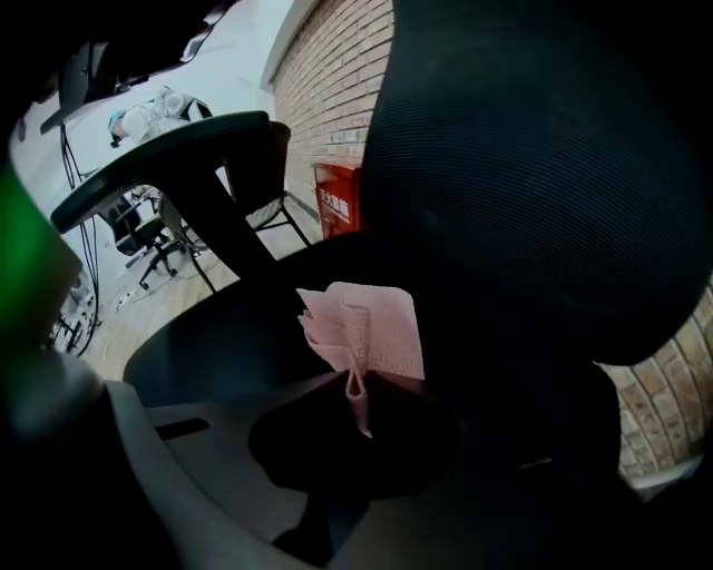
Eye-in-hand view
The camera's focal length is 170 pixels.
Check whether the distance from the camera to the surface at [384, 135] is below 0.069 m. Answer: no
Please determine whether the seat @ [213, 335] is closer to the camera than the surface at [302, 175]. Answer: yes
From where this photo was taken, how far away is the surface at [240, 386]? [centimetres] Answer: about 11.4 cm
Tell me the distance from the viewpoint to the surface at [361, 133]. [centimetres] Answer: about 54.7 cm
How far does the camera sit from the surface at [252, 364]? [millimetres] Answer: about 128 mm
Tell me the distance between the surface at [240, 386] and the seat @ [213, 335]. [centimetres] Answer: about 6.5 cm
